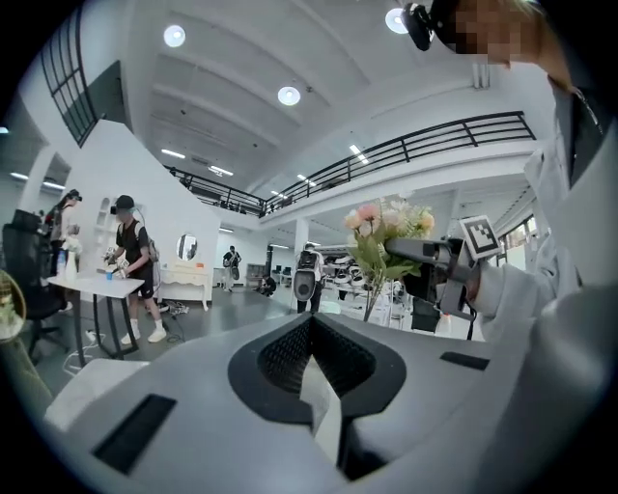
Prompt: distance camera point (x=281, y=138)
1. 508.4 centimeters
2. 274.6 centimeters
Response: 1. 508.4 centimeters

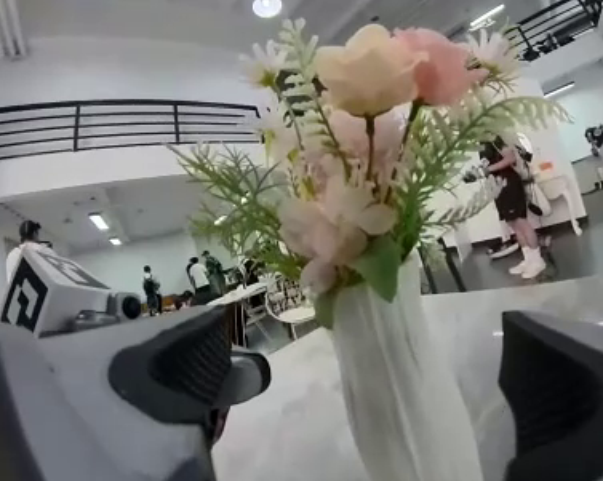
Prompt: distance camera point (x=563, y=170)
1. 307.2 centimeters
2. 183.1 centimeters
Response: 2. 183.1 centimeters

